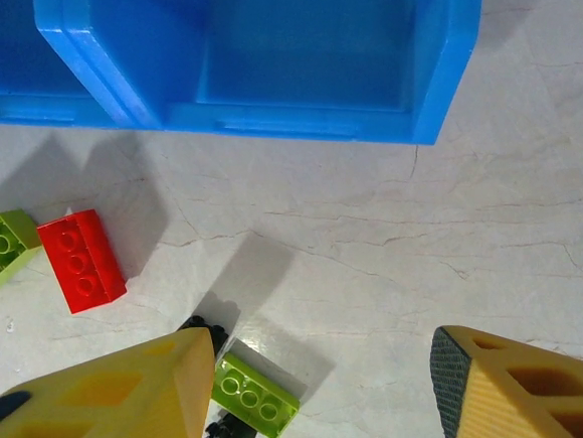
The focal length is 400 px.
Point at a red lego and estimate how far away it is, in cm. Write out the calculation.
Position in the image: (74, 239)
Endpoints: (65, 217), (100, 304)
Size in pixels = √((100 - 65)² + (304 - 217)²) = 94 px
True size ≈ 6.2 cm
Depth = focal length · true size / size in pixels = 400 · 6.2 / 94 = 26.4 cm
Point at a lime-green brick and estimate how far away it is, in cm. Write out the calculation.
Position in the image: (246, 394)
Endpoints: (238, 417), (265, 378)
Size in pixels = √((265 - 238)² + (417 - 378)²) = 47 px
True size ≈ 3.4 cm
Depth = focal length · true size / size in pixels = 400 · 3.4 / 47 = 28.9 cm
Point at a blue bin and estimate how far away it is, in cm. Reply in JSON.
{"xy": [318, 47], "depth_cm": 24.6}
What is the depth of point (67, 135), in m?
0.27
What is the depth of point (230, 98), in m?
0.25
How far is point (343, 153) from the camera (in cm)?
25.6
